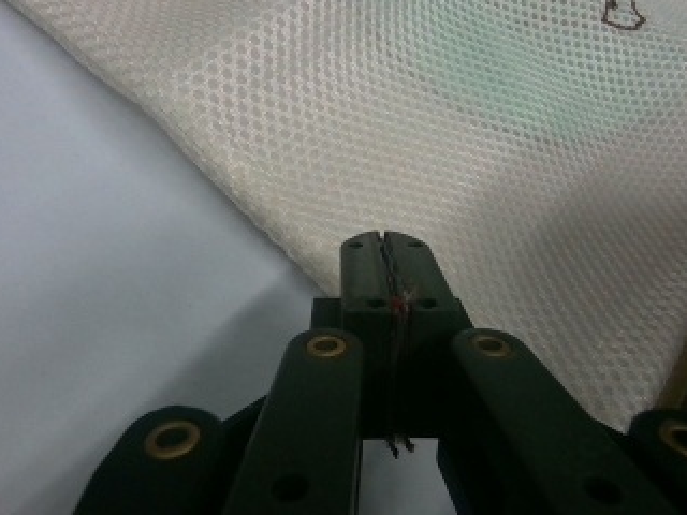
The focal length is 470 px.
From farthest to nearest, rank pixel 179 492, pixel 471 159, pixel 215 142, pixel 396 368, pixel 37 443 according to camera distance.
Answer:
pixel 471 159
pixel 215 142
pixel 37 443
pixel 396 368
pixel 179 492

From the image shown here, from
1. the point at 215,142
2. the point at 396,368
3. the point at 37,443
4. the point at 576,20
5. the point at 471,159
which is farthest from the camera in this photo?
the point at 576,20

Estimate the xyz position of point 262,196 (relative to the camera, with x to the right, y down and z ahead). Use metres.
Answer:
(-0.023, -0.017, 0.132)

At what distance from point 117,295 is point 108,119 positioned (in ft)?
0.188

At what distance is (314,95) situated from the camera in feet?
0.488

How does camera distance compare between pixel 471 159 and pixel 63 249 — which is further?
pixel 471 159

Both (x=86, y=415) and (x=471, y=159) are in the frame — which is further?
(x=471, y=159)

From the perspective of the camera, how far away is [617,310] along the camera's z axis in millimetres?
144

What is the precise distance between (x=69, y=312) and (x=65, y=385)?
18 millimetres

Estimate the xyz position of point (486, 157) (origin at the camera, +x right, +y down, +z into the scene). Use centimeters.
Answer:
(5.0, -3.5, 16.4)

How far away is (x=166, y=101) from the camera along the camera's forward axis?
130mm

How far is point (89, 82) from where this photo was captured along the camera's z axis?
0.143 m

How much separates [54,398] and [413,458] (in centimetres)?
8.5

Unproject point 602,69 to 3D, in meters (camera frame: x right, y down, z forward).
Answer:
(0.102, -0.074, 0.184)

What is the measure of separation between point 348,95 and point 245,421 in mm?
120

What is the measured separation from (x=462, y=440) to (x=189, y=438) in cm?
3.7

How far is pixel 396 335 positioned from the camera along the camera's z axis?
2.94 inches

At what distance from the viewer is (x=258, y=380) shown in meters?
0.114

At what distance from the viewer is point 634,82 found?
18.4 cm

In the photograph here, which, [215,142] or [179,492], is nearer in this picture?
[179,492]

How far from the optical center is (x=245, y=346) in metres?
0.118

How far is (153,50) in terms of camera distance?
0.134 meters

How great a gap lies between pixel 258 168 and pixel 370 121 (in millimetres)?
43
